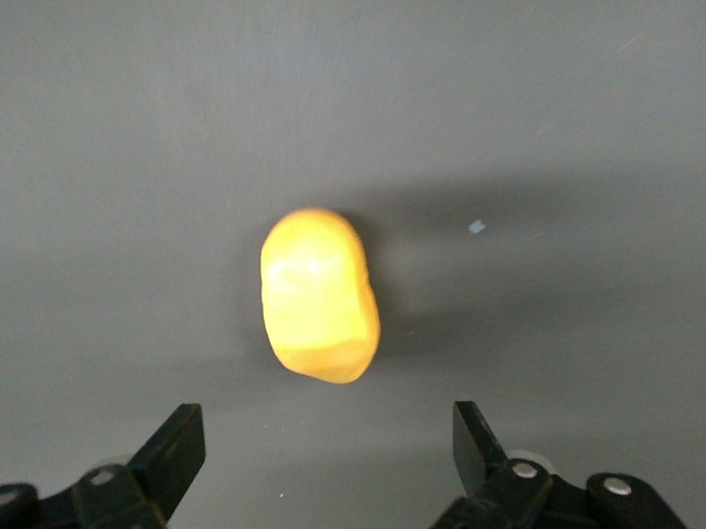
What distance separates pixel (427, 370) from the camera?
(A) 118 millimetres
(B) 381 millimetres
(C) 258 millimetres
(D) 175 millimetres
C
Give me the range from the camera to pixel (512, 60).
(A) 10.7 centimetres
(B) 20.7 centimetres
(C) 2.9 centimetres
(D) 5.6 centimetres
B
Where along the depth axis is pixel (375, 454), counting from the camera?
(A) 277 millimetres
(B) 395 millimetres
A
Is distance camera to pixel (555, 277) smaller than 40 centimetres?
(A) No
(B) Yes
B
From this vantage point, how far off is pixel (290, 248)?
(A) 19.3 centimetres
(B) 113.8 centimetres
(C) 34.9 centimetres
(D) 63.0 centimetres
A
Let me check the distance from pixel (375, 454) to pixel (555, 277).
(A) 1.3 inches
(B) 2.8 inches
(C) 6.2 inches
C
